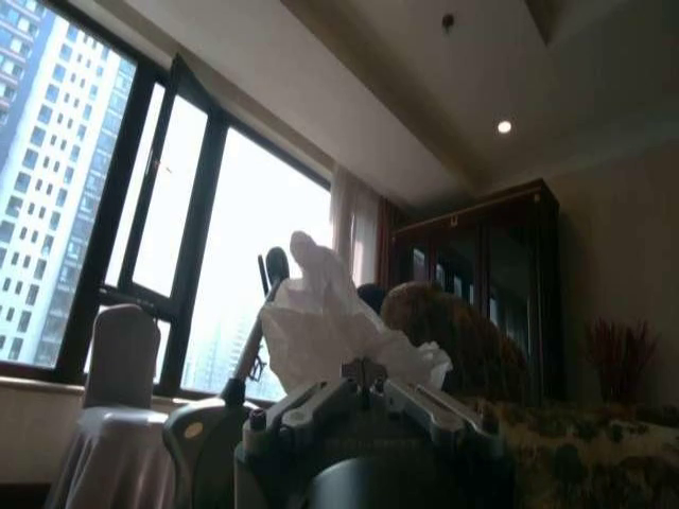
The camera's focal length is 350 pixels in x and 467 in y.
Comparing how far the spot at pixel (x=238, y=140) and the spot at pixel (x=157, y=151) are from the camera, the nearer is the spot at pixel (x=157, y=151).
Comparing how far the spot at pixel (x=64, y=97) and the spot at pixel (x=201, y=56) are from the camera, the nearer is the spot at pixel (x=64, y=97).
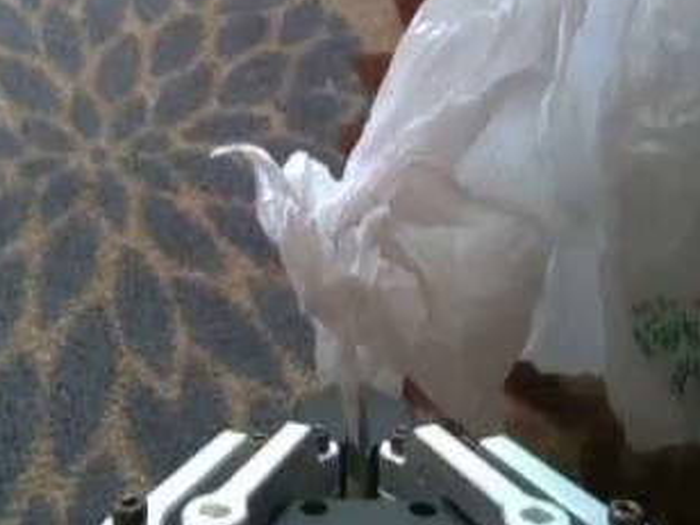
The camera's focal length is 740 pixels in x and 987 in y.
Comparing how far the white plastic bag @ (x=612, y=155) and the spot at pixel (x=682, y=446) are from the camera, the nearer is the white plastic bag @ (x=612, y=155).
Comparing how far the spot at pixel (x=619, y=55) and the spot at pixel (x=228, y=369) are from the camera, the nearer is the spot at pixel (x=619, y=55).
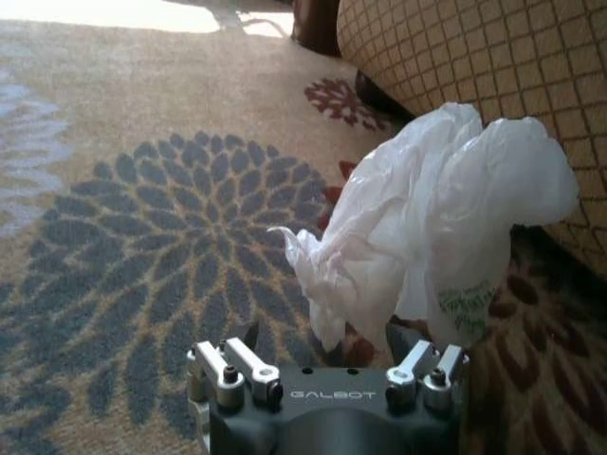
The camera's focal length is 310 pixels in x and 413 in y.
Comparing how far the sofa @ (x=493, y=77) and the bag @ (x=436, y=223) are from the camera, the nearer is the bag.
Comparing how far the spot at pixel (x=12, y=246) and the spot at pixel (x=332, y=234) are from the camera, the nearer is the spot at pixel (x=332, y=234).
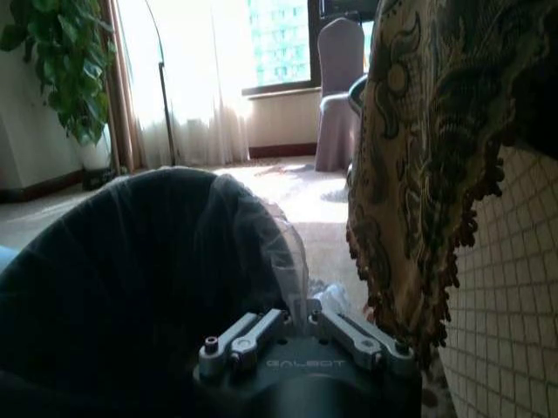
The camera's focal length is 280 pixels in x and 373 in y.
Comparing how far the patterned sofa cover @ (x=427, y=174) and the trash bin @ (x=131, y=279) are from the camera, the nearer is the patterned sofa cover.
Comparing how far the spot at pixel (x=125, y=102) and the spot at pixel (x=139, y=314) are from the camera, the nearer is the spot at pixel (x=139, y=314).
